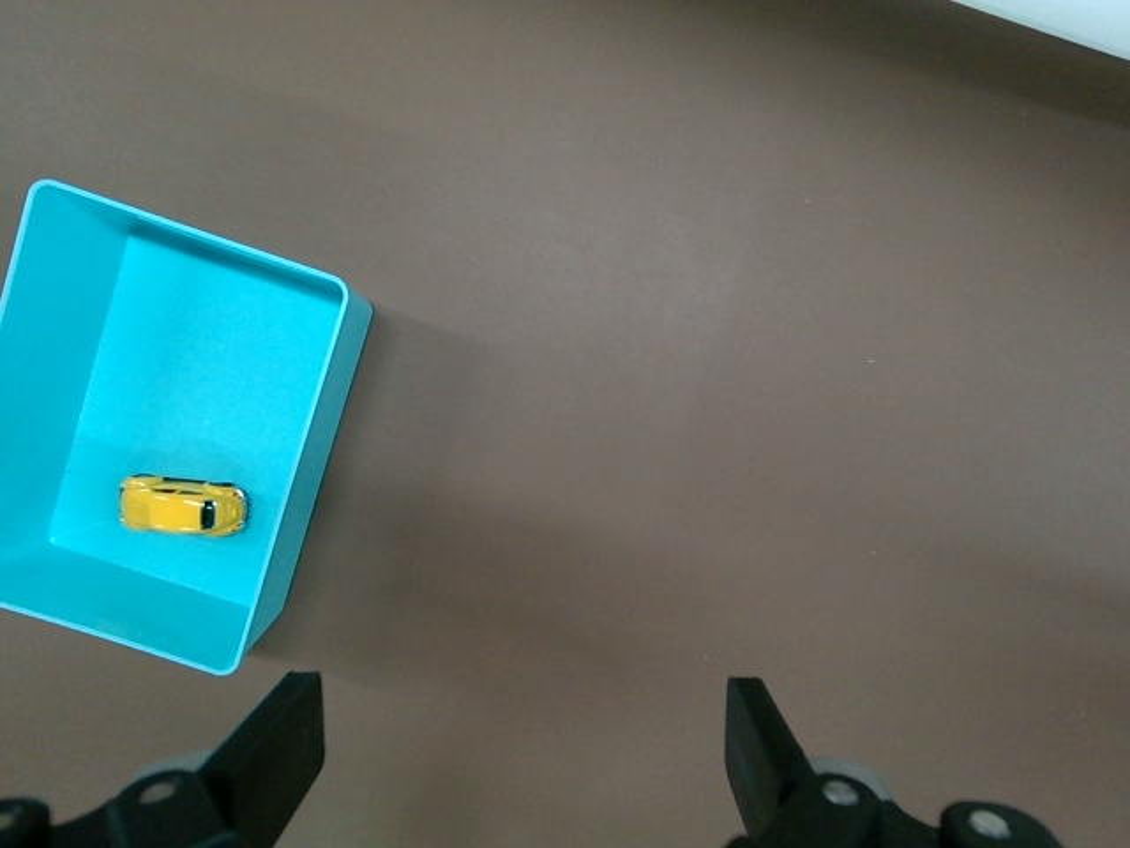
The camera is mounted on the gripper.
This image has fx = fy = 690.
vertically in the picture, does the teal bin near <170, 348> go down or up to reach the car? Down
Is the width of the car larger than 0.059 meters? No
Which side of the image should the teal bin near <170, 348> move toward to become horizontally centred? Right
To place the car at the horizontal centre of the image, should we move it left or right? Right
